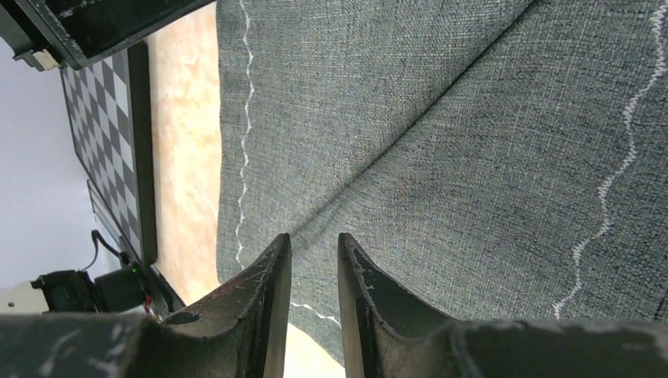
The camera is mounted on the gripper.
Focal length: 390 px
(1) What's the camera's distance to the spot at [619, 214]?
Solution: approx. 11.9 cm
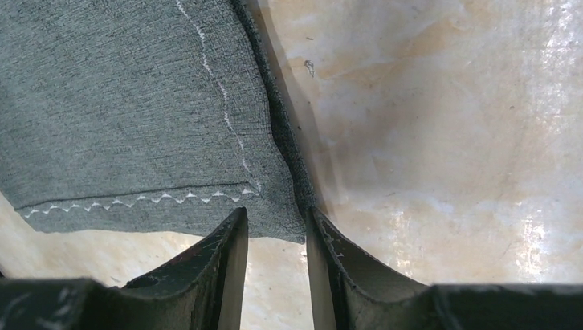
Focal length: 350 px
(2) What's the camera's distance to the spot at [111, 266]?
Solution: approx. 30.2 cm
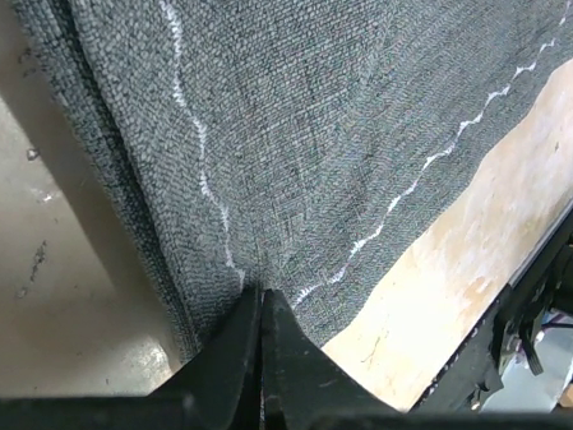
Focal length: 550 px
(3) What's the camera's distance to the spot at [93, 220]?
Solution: approx. 10.6 cm
